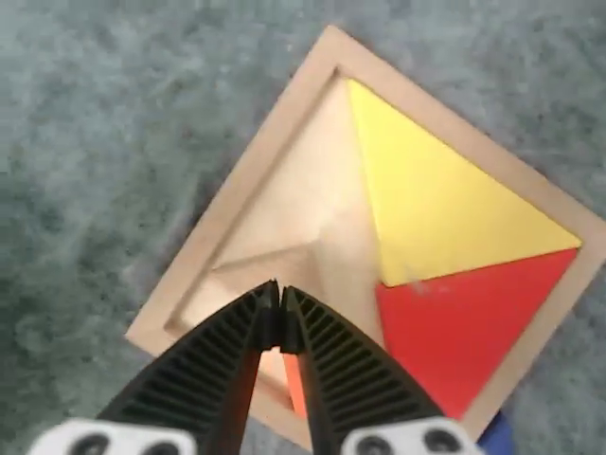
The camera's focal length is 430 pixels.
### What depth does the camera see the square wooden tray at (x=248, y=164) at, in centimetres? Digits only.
14.1

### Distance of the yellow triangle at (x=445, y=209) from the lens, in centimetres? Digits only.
14.2

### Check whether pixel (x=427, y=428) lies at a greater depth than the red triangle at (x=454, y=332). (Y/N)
N

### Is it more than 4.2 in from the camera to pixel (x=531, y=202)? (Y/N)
Y

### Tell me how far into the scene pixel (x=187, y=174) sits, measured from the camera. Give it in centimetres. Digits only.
14.7

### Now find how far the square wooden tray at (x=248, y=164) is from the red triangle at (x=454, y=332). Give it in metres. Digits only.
0.089

